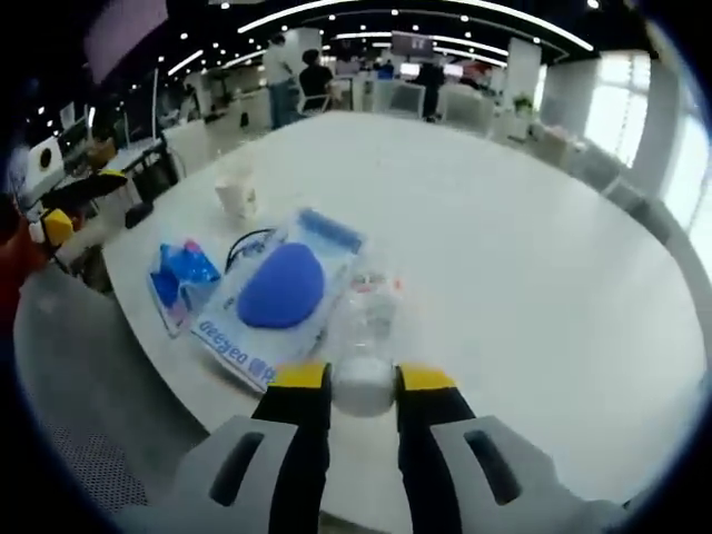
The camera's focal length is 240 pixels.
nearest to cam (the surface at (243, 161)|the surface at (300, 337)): surface at (300, 337)
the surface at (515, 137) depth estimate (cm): 322
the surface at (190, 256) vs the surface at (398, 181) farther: surface at (398, 181)
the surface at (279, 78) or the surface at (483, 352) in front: surface at (483, 352)
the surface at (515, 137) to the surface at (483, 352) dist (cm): 472
